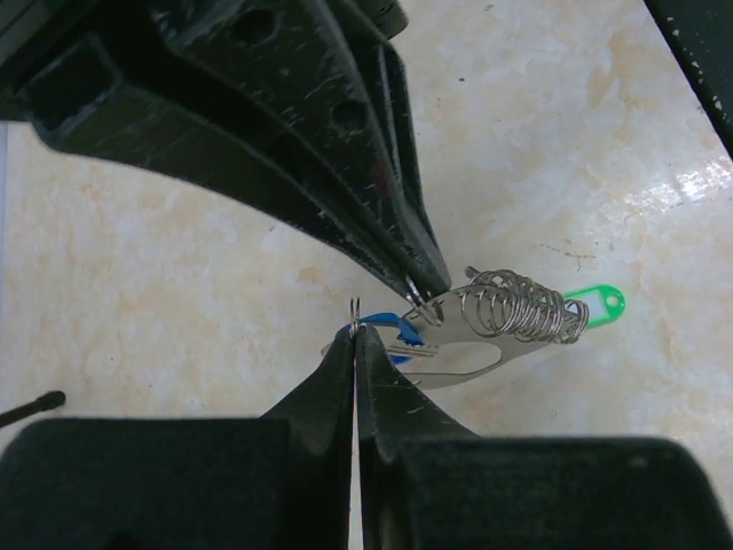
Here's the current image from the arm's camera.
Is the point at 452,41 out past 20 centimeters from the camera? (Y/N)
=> Y
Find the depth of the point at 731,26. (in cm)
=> 28.5 centimeters
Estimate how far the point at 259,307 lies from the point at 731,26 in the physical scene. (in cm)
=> 36.1 centimeters
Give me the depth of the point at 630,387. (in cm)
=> 27.3 centimeters
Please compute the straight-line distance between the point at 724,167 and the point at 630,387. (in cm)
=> 13.3 centimeters
